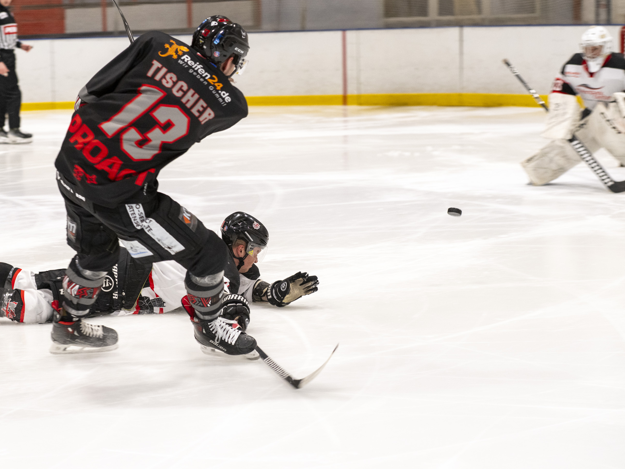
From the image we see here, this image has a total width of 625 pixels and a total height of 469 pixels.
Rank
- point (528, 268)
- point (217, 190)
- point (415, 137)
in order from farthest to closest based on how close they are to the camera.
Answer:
point (415, 137), point (217, 190), point (528, 268)

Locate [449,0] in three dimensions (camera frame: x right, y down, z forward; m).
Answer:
(1.89, -3.23, 23.23)

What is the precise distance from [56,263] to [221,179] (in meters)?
4.86

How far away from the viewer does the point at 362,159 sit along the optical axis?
561 inches

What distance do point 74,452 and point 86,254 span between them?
3.85ft

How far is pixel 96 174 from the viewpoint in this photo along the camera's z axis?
4.60 m

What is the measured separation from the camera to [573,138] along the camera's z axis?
442 inches

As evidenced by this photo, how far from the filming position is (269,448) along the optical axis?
4012 millimetres

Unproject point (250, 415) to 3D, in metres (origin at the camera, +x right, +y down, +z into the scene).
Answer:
(-0.16, 0.47, 4.41)

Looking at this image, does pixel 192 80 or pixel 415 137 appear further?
pixel 415 137

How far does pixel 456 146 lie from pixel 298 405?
11.1m

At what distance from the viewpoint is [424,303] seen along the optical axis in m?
6.49

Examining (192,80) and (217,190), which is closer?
(192,80)

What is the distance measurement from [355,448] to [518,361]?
4.38 feet

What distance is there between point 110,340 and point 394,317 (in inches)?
46.0

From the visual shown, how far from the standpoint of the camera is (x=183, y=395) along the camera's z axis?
472cm

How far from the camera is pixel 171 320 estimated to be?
6.12 metres

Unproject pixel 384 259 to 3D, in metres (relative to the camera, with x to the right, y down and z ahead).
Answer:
(0.33, 0.12, 7.83)

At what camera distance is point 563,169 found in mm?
11526

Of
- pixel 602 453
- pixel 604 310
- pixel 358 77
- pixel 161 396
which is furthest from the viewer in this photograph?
pixel 358 77

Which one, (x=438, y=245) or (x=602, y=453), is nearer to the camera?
(x=602, y=453)

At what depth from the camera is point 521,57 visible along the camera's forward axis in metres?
21.9

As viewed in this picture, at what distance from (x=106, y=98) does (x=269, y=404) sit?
3.11 feet
